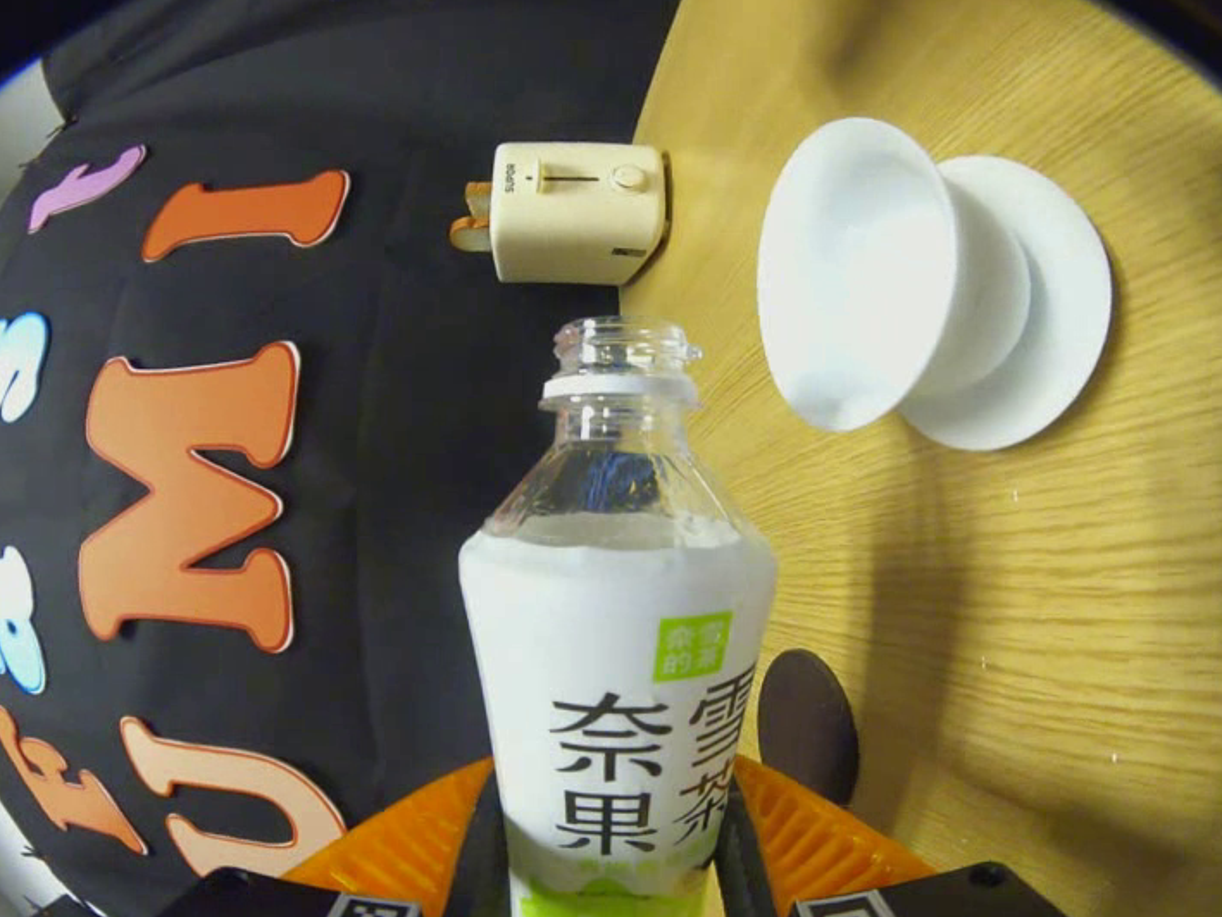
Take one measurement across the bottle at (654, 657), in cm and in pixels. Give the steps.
True size ≈ 4.8 cm
Edges: (482, 681), (758, 643)
Size in the image = √((758 − 482)² + (681 − 643)²) = 279 px
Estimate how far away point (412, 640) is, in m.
0.526
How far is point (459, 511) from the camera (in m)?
0.554
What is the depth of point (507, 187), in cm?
36.3
